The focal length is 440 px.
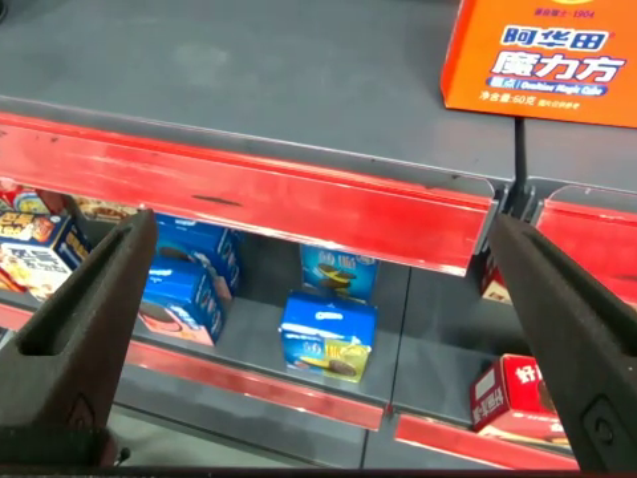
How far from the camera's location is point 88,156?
222 millimetres

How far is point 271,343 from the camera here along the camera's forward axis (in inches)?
22.97

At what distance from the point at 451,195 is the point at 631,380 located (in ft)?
0.409

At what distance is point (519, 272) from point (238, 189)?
0.462 ft

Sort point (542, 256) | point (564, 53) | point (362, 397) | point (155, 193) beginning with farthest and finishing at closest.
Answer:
point (362, 397), point (155, 193), point (564, 53), point (542, 256)

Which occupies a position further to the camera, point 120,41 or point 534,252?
point 120,41

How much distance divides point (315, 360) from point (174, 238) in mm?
224

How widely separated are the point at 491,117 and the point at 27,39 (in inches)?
10.90

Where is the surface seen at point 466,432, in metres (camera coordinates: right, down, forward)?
(0.175, 0.230, 0.525)

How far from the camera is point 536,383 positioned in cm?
44.4

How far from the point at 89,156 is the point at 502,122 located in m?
0.208

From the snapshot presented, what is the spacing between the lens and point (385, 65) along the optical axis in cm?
23.4

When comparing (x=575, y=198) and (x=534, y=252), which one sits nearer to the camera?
(x=534, y=252)

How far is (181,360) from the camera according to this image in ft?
1.918

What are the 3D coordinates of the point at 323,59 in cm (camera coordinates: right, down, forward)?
(0.2, -9.9, 23.9)

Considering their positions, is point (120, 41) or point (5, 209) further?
point (5, 209)

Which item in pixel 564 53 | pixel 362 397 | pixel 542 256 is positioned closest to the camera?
pixel 542 256

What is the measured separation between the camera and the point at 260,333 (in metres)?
0.590

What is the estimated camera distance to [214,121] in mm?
214

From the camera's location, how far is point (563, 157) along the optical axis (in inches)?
7.68

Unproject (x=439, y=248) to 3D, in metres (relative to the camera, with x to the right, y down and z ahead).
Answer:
(0.055, 0.005, 0.203)

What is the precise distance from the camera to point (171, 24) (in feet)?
0.860

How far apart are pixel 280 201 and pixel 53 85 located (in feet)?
0.486
